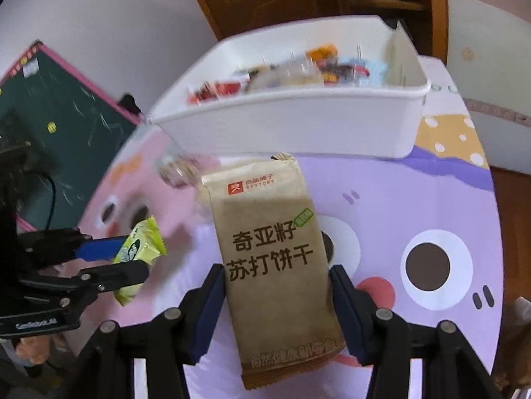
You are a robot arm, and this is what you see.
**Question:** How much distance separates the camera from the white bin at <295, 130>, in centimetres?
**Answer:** The depth is 20.9 centimetres.

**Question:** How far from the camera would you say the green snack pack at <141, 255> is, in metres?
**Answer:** Somewhere near 0.148 metres.

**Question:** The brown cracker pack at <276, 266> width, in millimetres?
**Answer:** About 51 millimetres across.

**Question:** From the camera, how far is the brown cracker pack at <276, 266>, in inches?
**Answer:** The brown cracker pack at <276, 266> sits about 4.3 inches away.

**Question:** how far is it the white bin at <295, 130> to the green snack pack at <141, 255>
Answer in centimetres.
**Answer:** About 17.3 centimetres, straight-line.

